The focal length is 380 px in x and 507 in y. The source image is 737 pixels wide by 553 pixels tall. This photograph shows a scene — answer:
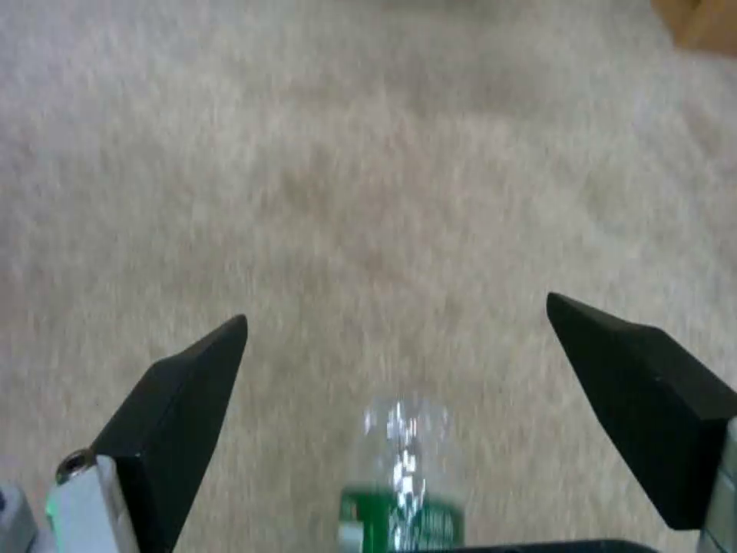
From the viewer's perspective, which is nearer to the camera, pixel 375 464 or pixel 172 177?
pixel 375 464

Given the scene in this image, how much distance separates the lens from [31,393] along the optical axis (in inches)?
7.77

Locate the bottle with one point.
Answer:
(401, 477)

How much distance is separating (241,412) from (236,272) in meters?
0.071

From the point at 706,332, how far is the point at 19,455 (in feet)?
1.609

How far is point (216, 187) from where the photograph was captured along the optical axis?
27.6 centimetres

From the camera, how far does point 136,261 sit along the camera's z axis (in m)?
0.239

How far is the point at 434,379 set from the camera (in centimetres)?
25.2

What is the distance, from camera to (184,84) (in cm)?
31.0

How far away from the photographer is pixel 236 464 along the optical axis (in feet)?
0.673

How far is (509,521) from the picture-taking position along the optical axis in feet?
0.740

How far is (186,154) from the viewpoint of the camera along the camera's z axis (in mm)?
282

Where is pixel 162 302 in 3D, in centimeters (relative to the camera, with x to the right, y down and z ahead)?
(-12.7, 1.4, 23.3)

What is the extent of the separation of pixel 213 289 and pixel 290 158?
10.4cm

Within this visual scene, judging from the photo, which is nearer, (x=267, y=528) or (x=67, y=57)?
(x=267, y=528)

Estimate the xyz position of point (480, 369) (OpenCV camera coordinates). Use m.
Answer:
(0.078, 0.051, 0.263)

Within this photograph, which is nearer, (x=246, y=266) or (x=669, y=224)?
(x=246, y=266)

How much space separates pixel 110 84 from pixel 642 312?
0.458 m
